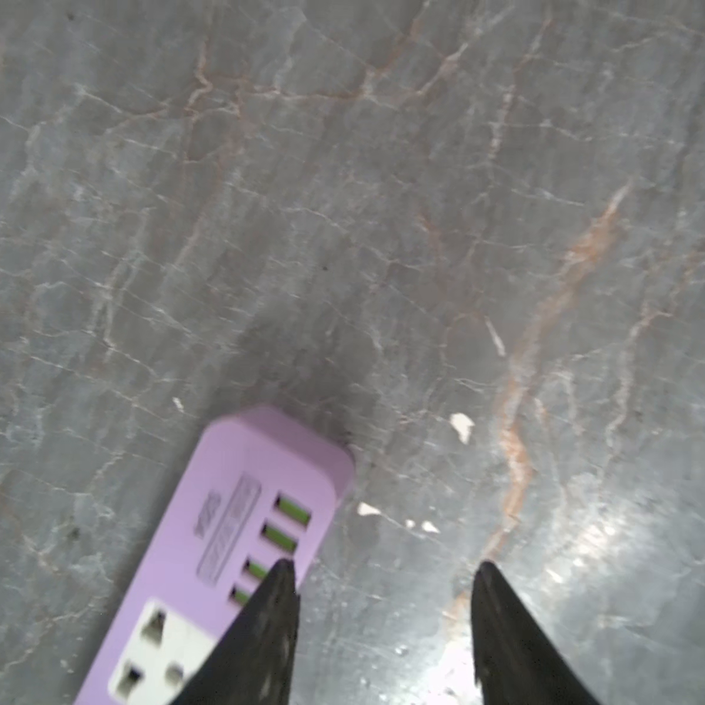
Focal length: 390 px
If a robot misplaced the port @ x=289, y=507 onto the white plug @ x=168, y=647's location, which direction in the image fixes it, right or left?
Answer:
right
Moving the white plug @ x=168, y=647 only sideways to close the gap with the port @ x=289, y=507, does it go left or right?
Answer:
right
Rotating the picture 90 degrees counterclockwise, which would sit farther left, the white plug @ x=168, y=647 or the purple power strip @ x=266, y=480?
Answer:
the purple power strip
